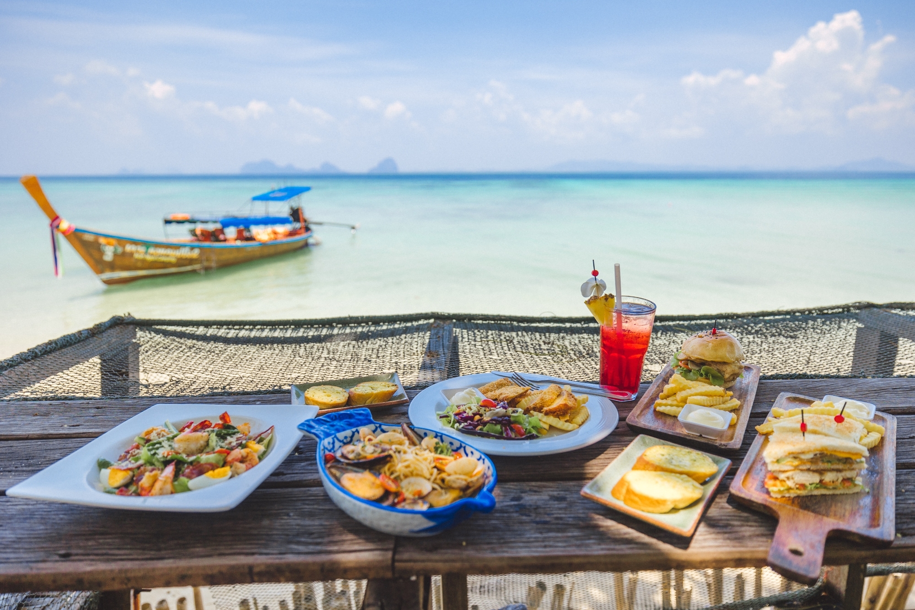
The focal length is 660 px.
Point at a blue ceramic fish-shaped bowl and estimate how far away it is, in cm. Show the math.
Position in the image: (390, 515)
Edges: (298, 427), (488, 511)
Span in pixels = √((488 - 298)² + (511 - 427)²) = 208 px
Physical span ≈ 20.7 cm
Distance = focal length · physical span / span in pixels = 660 · 20.7 / 208 = 65.7 cm
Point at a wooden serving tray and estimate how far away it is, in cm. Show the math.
Position in the image: (821, 509)
Edges: (739, 502), (895, 482)
Span in pixels = √((895 - 739)² + (502 - 482)²) = 157 px
Physical span ≈ 16.3 cm
Distance = focal length · physical span / span in pixels = 660 · 16.3 / 157 = 68.5 cm
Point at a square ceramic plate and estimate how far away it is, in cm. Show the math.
Position in the image: (201, 500)
Edges: (6, 492), (316, 412)
Span in pixels = √((316 - 6)² + (492 - 412)²) = 320 px
Physical span ≈ 35.2 cm
Distance = focal length · physical span / span in pixels = 660 · 35.2 / 320 = 72.6 cm
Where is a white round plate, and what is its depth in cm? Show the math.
Position in the image: (513, 448)
Edges: (411, 407), (608, 433)
Span in pixels = √((608 - 411)² + (433 - 407)²) = 199 px
Physical span ≈ 26.1 cm
Distance = focal length · physical span / span in pixels = 660 · 26.1 / 199 = 86.6 cm
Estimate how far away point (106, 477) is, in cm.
72.9
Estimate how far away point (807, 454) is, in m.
0.728
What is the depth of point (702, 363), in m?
1.046
